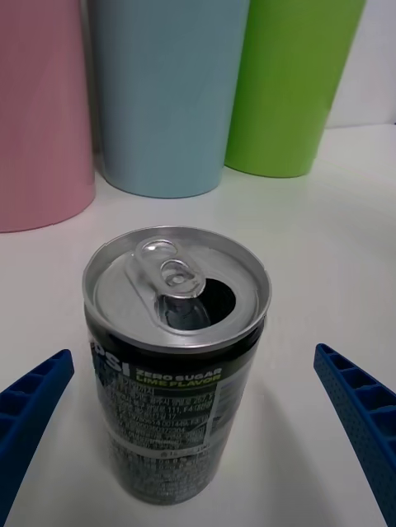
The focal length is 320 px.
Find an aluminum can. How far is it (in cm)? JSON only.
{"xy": [176, 363], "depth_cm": 7.5}
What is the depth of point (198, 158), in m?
0.35
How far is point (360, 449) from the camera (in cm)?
10.2
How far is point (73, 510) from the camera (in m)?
0.13
